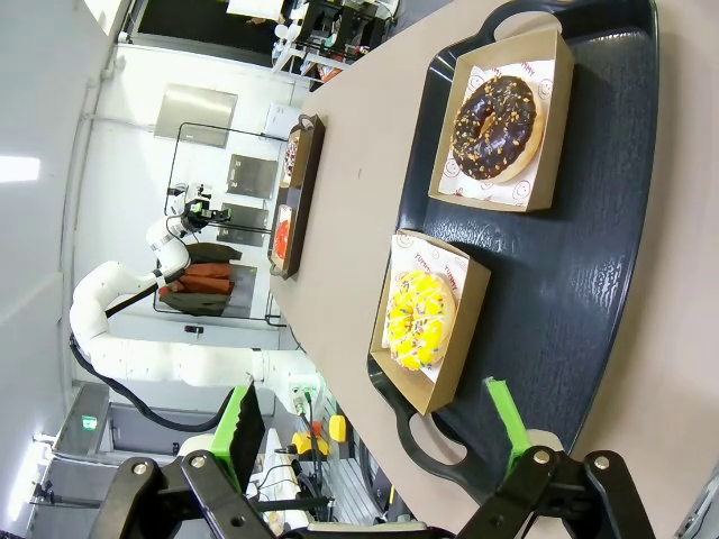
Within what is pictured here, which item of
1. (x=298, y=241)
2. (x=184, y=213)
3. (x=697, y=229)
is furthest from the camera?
(x=184, y=213)

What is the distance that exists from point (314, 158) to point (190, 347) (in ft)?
1.87

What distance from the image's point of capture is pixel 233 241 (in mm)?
4220

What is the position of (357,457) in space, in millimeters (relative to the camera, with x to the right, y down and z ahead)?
(-6, 394, 842)

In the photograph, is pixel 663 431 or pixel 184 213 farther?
pixel 184 213

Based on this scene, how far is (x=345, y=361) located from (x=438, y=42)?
473 mm

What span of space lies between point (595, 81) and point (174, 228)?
1.20 m

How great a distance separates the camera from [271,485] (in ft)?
3.85

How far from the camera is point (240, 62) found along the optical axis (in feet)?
12.56

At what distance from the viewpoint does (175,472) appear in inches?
3.57

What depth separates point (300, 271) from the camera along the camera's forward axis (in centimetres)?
89.9

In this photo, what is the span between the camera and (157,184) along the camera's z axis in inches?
149.24

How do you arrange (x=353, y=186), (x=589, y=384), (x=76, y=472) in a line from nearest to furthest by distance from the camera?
1. (x=589, y=384)
2. (x=353, y=186)
3. (x=76, y=472)

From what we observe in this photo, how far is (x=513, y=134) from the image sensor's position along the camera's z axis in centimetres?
28.0

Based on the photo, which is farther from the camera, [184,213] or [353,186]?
[184,213]

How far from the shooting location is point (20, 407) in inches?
96.50

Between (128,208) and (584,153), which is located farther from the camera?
(128,208)

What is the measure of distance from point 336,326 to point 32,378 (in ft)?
11.93

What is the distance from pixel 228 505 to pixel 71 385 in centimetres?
507.3

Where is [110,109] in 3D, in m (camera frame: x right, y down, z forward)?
(-2.596, -1.759, 3.429)

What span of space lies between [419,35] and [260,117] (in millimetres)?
3939

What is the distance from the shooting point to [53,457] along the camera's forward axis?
2736 mm

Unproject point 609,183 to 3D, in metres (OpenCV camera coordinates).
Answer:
(0.165, -0.063, 0.231)
